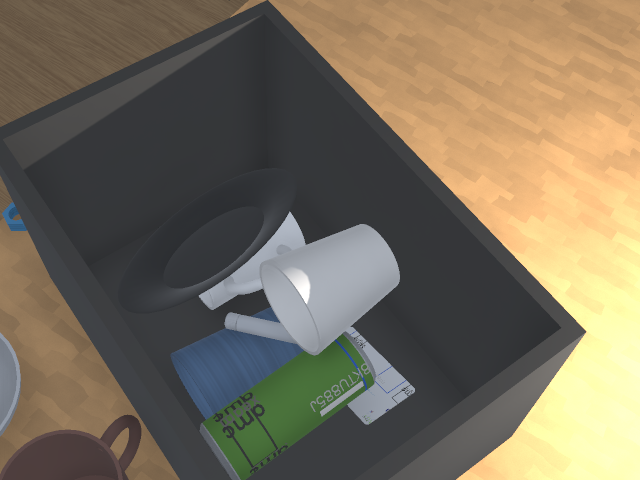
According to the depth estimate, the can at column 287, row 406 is 62 cm from the camera.
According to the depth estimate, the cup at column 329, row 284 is 61 cm from the camera.
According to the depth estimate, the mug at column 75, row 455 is 67 cm from the camera.
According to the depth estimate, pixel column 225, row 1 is 220 cm from the camera.
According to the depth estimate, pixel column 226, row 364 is 69 cm from the camera.
